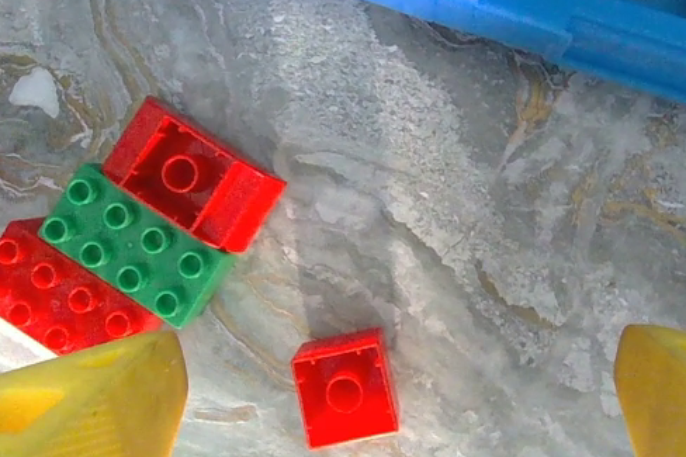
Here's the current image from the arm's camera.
(1) Is this statement false or true: the green brick near 166,270 is not to the left of the small square red lego near 342,376?
Options: false | true
Solution: false
(2) Turn the image a quarter turn anticlockwise: which of the green brick near 166,270 or the small square red lego near 342,376 is then nearer the right-hand edge?
Options: the small square red lego | the green brick
Solution: the small square red lego
(3) Measuring horizontal pixel position from the image's left edge, is the green brick near 166,270 farther from that edge than the small square red lego near 342,376?
Options: no | yes
Solution: no
